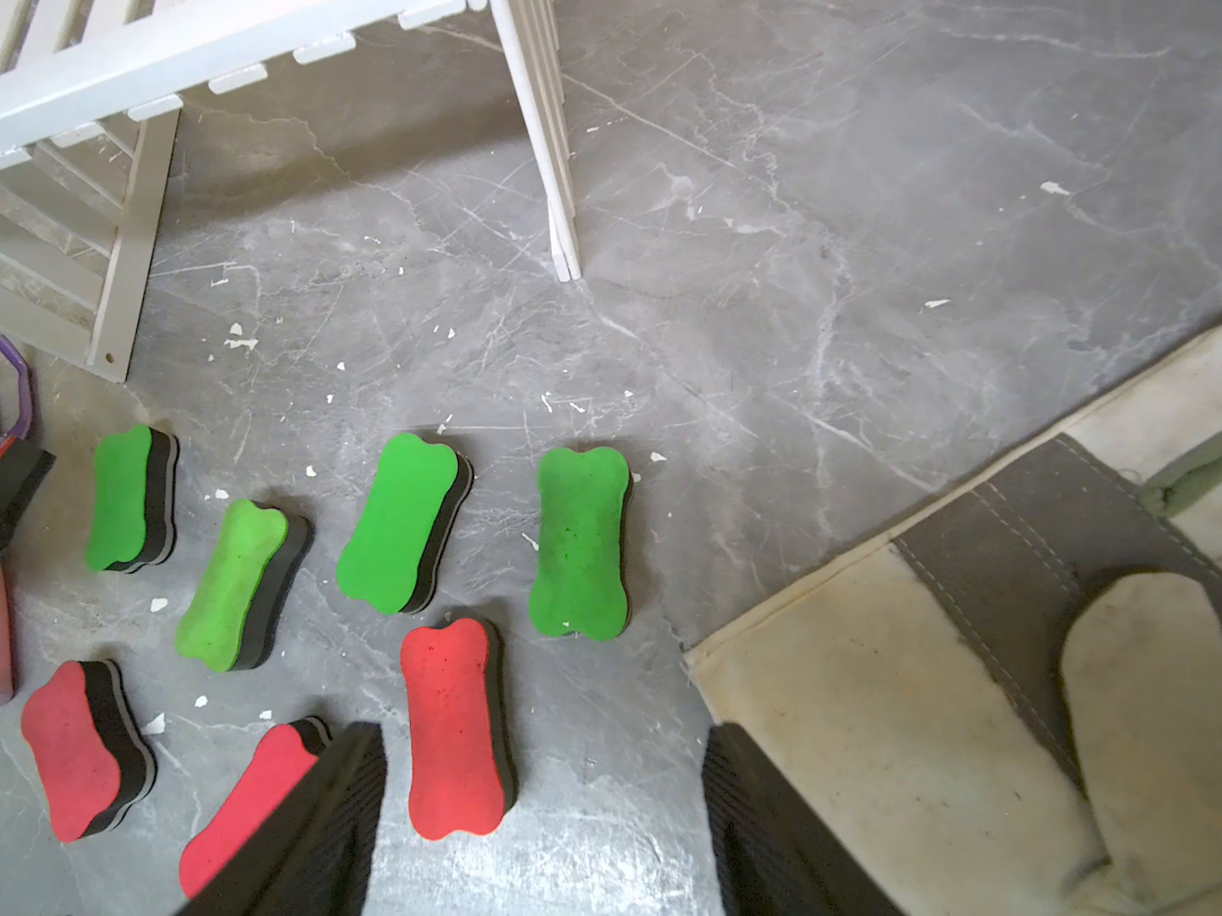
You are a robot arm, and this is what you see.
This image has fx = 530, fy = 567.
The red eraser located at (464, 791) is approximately 1.4 inches in width.
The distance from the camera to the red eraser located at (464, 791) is 7.7 inches.
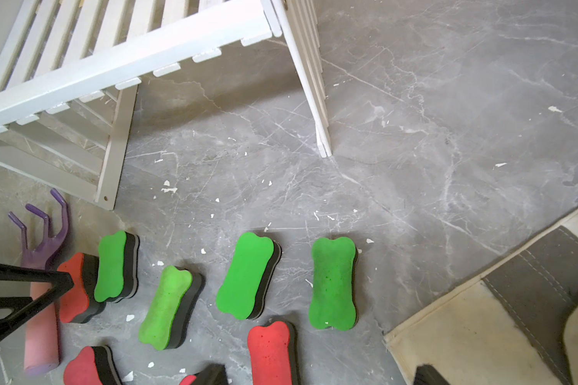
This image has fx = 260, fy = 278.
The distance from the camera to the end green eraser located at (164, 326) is 9.5 inches.
